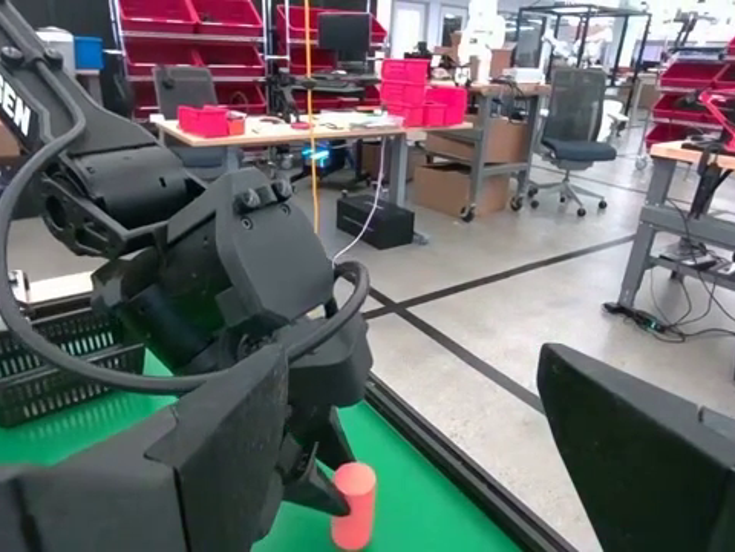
(1) Estimate depth: the spot at pixel <224, 359>.
Solution: about 0.27 m
(2) Quick one: depth of the spot at pixel <118, 335>?
Solution: about 0.57 m
(3) What's the camera depth reading for the spot at pixel <14, 446>?
Solution: about 0.43 m
(4) Give me the range from the camera to the spot at pixel <42, 259>.
Solution: about 2.69 m
(5) what's the real distance the spot at pixel <14, 446> to the spot at pixel <118, 335>
Solution: about 0.16 m
(6) Compute the depth of the spot at pixel <597, 193> in camera coordinates.
Solution: about 4.46 m
(7) Looking at this photo, what's the depth of the spot at pixel <466, 342>?
Solution: about 2.23 m
